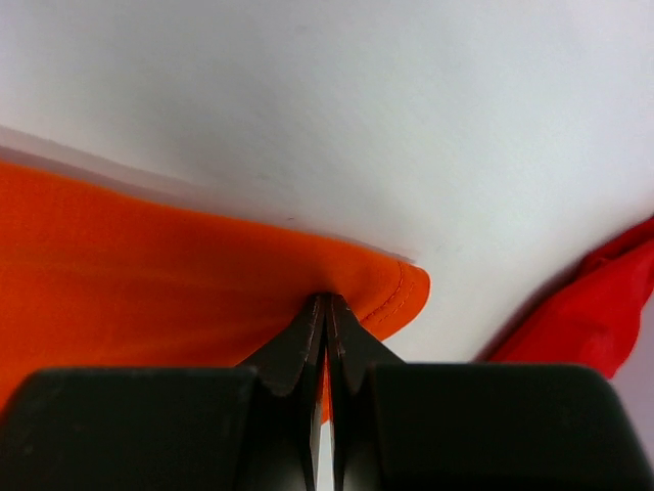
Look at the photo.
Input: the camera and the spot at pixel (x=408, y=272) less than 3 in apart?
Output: no
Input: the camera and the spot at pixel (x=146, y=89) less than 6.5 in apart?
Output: yes
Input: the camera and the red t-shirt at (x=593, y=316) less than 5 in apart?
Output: no
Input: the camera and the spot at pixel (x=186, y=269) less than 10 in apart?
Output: yes
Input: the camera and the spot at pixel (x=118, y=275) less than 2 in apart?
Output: no
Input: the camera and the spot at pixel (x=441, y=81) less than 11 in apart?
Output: yes
